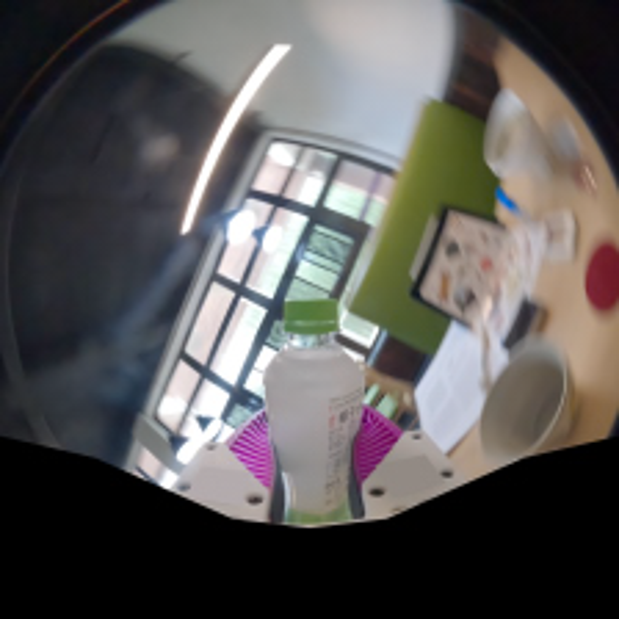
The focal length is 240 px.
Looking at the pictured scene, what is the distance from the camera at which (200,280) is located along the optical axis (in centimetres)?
328.4

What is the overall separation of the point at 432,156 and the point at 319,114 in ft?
6.15

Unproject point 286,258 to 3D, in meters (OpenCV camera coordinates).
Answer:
(-0.317, -0.667, 3.161)

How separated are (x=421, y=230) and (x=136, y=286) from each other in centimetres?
302.9

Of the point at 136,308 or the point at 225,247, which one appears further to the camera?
the point at 225,247

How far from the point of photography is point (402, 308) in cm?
106.2

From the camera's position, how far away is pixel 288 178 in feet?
10.09

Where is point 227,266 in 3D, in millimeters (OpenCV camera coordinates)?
(-1189, -609, 3345)

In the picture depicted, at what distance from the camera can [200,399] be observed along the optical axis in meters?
3.32

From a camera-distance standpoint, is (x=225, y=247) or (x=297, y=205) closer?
(x=297, y=205)

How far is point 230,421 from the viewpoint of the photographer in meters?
3.22

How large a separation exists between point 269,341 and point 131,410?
2.71 m

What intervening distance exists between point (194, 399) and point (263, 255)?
247.8 cm

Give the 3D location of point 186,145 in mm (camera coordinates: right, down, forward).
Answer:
(-1462, -1937, 2074)

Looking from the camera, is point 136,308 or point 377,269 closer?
point 377,269

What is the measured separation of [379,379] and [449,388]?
1.52 m

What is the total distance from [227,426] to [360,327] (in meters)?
2.46

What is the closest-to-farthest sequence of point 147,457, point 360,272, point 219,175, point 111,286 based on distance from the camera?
point 360,272 → point 111,286 → point 219,175 → point 147,457

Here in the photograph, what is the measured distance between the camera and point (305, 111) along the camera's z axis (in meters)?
2.00

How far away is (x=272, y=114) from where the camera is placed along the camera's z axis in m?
2.26

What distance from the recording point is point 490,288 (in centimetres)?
37.7

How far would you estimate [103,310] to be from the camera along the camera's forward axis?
2.07 m

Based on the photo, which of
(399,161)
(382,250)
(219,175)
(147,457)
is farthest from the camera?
(147,457)
